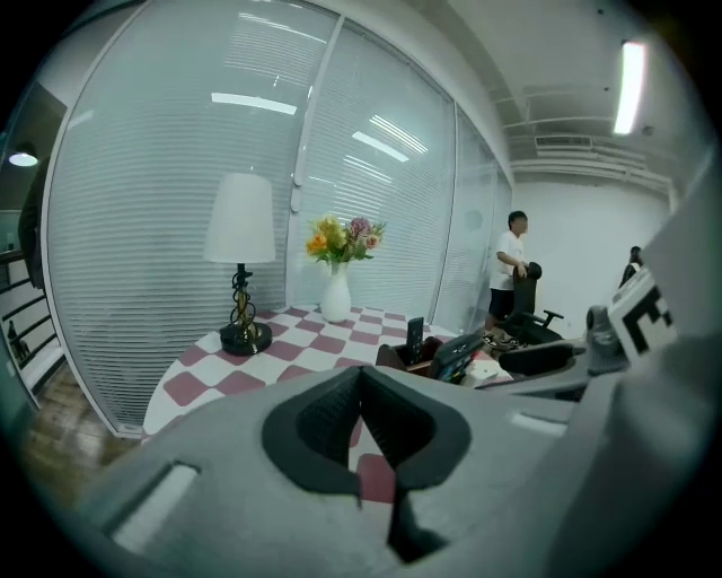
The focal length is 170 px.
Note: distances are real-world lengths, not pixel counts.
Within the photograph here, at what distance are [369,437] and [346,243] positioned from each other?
453 mm

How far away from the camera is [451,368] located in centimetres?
12.3

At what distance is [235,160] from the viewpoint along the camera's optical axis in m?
0.411

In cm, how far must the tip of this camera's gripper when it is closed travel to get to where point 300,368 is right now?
27.9

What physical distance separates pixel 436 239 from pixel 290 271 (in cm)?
95.8

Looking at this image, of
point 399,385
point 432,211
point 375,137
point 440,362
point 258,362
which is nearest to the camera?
point 399,385

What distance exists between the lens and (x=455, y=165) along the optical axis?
3.392 feet

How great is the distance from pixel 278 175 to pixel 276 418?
68.0cm

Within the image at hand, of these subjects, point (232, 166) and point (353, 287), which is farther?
point (353, 287)

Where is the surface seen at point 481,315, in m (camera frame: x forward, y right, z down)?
(2.160, 1.770, 0.434)

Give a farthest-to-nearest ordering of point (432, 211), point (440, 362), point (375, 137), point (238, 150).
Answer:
1. point (432, 211)
2. point (375, 137)
3. point (238, 150)
4. point (440, 362)

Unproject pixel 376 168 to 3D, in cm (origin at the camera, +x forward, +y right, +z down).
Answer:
(71.1, 7.8, -55.4)

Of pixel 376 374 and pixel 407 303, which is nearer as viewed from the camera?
pixel 376 374

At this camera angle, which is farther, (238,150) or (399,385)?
(238,150)

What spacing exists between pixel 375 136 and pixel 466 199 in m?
1.002

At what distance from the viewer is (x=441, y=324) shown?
1429 mm

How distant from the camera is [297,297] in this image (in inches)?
25.63

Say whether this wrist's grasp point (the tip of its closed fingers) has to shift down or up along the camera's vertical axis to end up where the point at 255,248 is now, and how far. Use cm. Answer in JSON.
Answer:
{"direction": "up", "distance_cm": 12.4}

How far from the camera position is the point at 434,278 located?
1.203 m

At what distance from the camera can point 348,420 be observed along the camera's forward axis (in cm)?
9.0

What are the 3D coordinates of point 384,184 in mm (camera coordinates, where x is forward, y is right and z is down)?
(760, 120, -498)

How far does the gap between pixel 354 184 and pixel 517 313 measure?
1796 millimetres

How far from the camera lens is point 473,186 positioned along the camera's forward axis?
1.259 metres

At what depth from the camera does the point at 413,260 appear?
1011 mm

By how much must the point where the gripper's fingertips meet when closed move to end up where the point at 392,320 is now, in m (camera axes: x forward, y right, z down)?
(0.522, 0.115, 0.077)

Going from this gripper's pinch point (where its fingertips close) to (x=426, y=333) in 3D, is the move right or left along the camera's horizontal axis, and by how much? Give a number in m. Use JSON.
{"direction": "right", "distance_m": 0.220}

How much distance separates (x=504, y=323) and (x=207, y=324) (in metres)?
2.250
